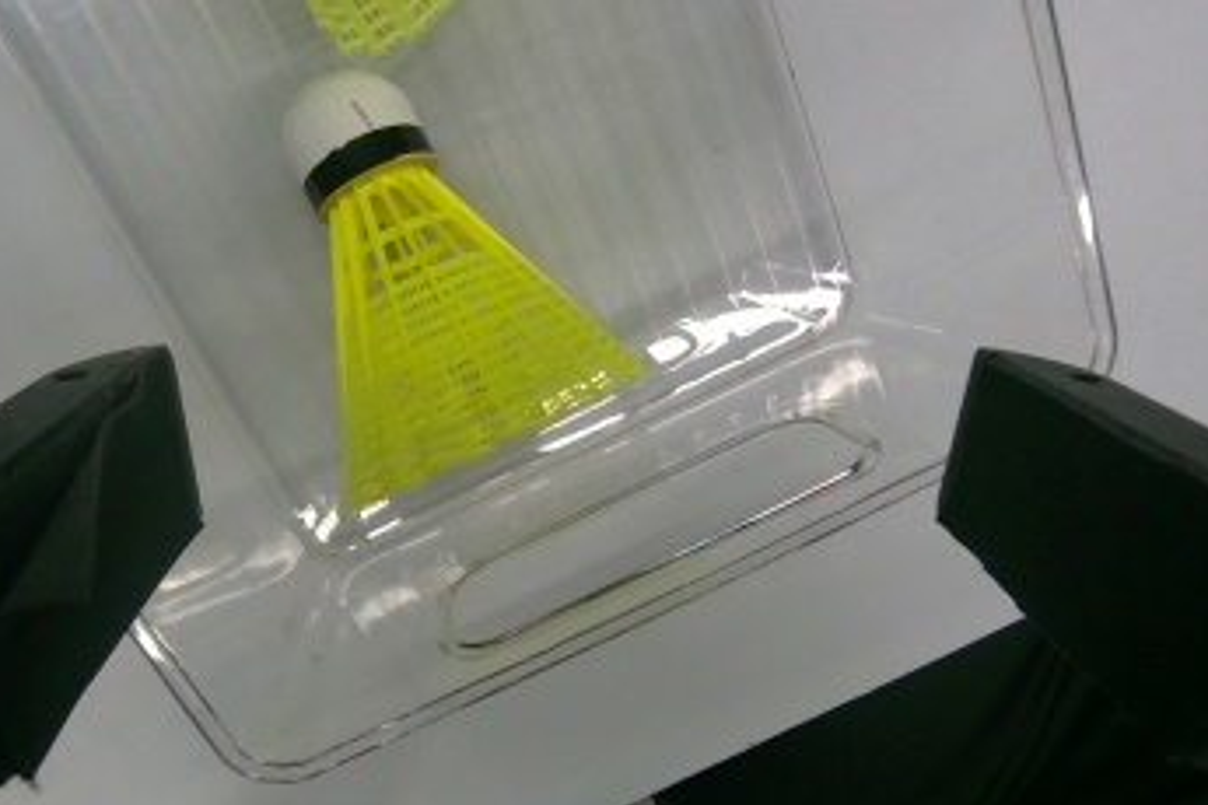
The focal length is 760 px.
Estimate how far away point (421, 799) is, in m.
0.221
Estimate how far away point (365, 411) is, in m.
0.144
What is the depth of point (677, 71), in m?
0.172
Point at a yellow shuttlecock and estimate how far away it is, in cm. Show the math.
Location: (477, 355)
Edge pixels: (319, 82), (499, 442)
Apparent span = sqrt((499 - 319)^2 + (442 - 82)^2) = 402 px
Real span ≈ 7.5 cm
Depth = focal length * real span / apparent span = 760 * 7.5 / 402 = 14.2 cm
